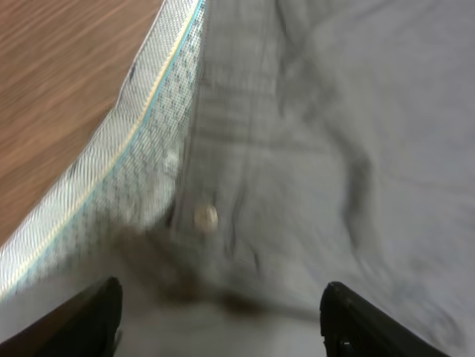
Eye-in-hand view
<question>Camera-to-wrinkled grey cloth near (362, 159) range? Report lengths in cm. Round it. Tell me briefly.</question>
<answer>21 cm from the camera.</answer>
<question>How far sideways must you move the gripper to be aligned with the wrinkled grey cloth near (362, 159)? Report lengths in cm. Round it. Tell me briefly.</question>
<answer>Best guess: 9 cm to the right.</answer>
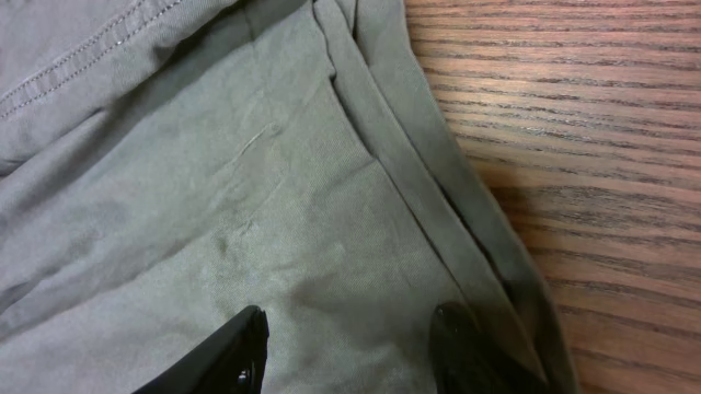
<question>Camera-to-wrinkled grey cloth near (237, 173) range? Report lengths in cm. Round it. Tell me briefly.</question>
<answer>14 cm from the camera.</answer>
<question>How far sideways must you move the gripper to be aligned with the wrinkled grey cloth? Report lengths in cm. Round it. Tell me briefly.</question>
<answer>Best guess: 4 cm to the left.</answer>
